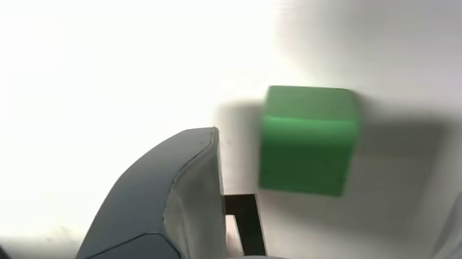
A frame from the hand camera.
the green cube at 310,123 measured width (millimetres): 40
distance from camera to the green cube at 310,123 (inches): 5.4
